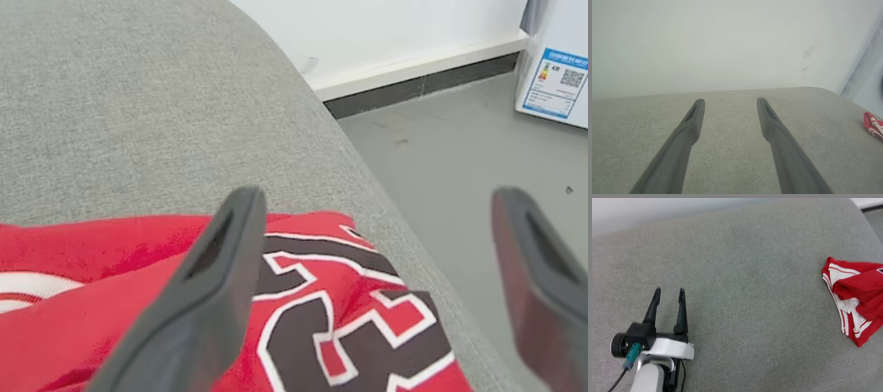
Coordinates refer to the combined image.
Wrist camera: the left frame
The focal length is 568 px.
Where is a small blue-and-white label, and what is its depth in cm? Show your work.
Position in the image: (557, 82)
Edge pixels: (543, 116), (570, 54)
Size in pixels = √((570 − 543)² + (116 − 54)²) = 68 px
Actual size ≈ 10.6 cm
Depth = focal length × actual size ÷ size in pixels = 568 × 10.6 ÷ 68 = 88.5 cm
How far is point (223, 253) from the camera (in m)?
0.09
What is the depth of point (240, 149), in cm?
29.1
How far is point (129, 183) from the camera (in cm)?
25.8
